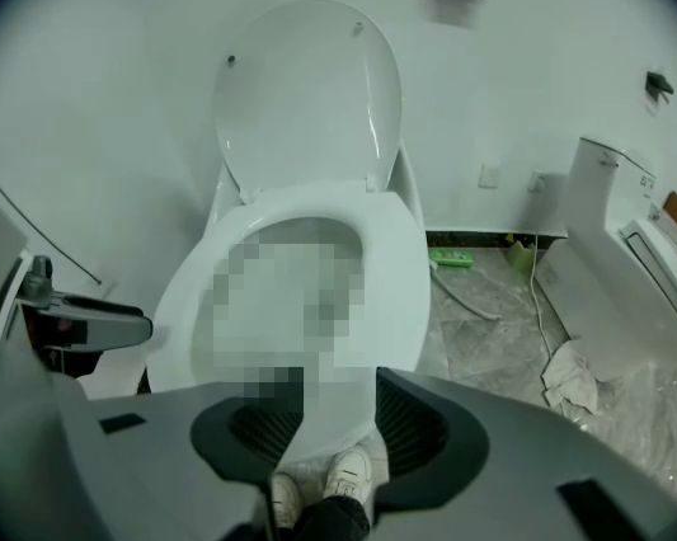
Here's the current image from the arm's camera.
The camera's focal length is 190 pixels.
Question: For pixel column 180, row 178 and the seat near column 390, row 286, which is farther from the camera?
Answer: pixel column 180, row 178

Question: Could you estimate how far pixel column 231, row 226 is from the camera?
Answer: 322 millimetres, roughly.

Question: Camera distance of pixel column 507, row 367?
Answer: About 428 millimetres from the camera.

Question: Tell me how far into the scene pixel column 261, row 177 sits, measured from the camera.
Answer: 368 millimetres, roughly.

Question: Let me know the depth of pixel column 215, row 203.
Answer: I'd say 357 millimetres.

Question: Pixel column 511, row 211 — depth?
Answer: It's roughly 648 millimetres from the lens.

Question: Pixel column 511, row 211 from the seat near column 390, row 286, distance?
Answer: The distance is about 880 millimetres.

